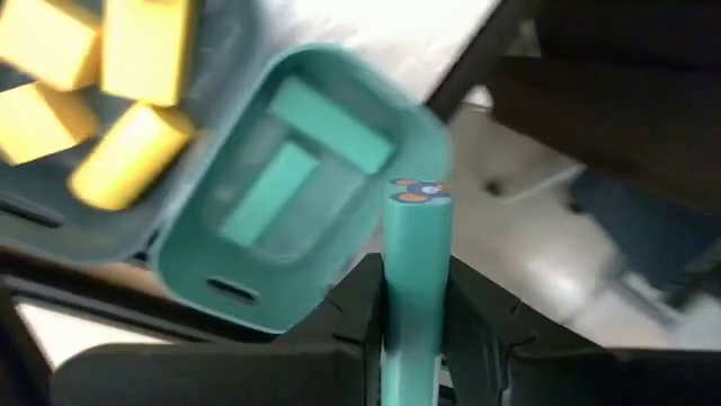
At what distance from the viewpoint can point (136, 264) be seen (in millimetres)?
246

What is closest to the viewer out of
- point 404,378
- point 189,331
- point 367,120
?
point 404,378

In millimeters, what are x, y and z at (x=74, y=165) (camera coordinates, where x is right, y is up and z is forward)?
(-161, 23, 201)

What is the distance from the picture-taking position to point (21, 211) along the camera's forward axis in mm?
179

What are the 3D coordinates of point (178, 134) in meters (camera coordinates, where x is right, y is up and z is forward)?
(-0.094, 0.037, 0.185)

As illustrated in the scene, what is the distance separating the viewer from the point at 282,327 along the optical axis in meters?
0.222

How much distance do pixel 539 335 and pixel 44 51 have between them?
0.209 meters

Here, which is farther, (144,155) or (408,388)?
(144,155)

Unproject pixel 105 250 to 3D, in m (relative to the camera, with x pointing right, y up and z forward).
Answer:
(-0.131, -0.022, 0.183)

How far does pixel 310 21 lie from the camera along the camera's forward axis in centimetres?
19.9

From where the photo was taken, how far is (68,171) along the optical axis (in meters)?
0.201

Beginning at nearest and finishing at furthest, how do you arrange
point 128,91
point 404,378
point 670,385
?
point 670,385 < point 404,378 < point 128,91

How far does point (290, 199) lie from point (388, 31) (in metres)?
0.118

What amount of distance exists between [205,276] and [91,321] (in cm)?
10.4

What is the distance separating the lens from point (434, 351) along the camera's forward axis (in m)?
0.088

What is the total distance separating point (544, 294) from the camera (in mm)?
1395

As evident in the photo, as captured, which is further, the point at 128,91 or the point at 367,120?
the point at 367,120

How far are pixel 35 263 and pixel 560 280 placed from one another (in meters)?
1.497

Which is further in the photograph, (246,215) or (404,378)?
(246,215)

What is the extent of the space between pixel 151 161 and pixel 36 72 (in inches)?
2.23

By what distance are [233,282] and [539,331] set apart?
20.6cm

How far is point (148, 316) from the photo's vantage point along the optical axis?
0.253m

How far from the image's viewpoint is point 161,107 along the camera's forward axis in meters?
0.185
